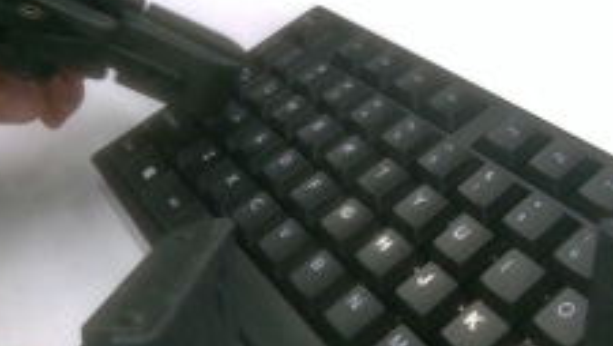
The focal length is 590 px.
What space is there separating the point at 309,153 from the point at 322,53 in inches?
2.53

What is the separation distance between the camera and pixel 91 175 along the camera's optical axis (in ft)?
0.92

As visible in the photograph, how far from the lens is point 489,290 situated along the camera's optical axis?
155mm

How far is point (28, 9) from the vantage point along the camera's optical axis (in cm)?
19.3

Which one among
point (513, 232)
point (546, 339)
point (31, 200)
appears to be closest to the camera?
point (546, 339)

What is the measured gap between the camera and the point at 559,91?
232 millimetres

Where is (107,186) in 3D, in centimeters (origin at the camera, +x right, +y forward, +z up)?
(-8.7, 27.0, -0.6)

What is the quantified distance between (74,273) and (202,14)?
0.18 metres

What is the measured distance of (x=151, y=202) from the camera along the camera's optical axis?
227 mm

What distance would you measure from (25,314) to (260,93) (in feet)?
0.41

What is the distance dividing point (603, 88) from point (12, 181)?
10.54 inches

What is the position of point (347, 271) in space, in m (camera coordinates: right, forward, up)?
(0.013, 0.182, -0.030)

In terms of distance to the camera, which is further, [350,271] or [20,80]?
[20,80]

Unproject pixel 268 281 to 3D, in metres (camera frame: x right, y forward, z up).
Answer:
(-0.011, 0.183, -0.034)

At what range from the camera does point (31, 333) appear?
223mm

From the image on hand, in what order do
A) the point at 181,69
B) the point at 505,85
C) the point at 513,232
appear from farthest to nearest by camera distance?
the point at 505,85, the point at 181,69, the point at 513,232

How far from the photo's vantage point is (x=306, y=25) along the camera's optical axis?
0.906 ft

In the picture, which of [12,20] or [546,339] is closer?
[546,339]

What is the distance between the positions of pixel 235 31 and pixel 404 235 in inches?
7.65

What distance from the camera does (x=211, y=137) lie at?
0.802 feet

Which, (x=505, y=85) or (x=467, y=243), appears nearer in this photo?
(x=467, y=243)

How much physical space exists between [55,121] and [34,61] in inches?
1.98

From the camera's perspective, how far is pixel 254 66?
0.27 meters
